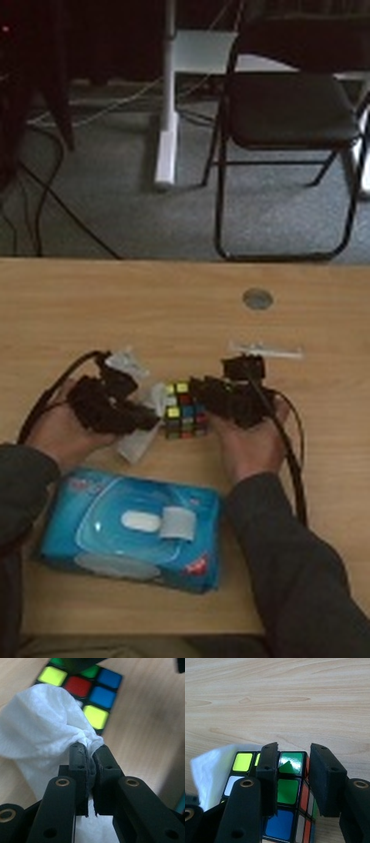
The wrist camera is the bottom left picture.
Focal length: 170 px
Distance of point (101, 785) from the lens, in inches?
2.8 in

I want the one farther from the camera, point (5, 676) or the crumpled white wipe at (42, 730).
point (5, 676)

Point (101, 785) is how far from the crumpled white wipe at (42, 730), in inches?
1.6 in

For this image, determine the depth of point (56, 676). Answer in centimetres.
11.5 cm

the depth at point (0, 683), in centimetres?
16.3 cm

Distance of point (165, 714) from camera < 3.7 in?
nope

